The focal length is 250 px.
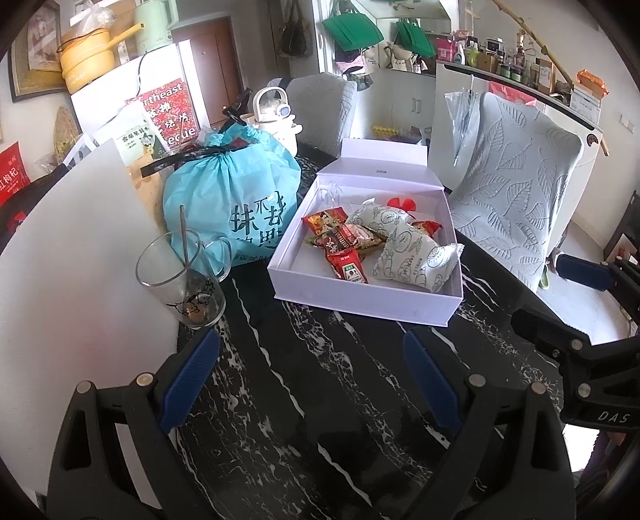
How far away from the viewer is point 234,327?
29.2 cm

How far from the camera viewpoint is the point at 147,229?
262mm

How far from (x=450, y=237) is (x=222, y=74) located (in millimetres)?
4034

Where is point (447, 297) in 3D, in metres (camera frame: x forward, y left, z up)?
(0.224, -0.139, -0.042)

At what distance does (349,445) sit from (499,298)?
27.7cm

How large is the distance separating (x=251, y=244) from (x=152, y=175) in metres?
0.17

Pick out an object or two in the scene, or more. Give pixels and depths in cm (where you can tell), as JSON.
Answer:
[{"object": "open white box", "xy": [360, 298], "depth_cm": 26.4}, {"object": "white board", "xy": [80, 256]}, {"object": "red flower clip", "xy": [404, 203], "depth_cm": 36.9}, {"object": "black marble table", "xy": [320, 400], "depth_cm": 22.4}, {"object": "tied blue bag", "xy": [232, 192], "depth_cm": 27.3}, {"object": "spoon", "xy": [184, 243], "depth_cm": 26.6}]

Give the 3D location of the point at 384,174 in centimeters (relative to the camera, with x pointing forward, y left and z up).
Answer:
(40.6, -12.7, 14.6)

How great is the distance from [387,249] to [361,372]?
158 millimetres

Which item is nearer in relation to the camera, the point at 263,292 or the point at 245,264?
the point at 263,292

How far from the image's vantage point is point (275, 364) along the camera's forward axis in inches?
10.09

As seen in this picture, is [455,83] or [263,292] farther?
[455,83]

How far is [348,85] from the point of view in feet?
1.61

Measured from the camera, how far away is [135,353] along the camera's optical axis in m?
0.19

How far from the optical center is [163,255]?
0.28 m

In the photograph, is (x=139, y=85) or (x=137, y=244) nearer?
(x=137, y=244)

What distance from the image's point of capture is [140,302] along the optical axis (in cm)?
22.4

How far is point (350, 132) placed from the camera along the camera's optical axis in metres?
0.60
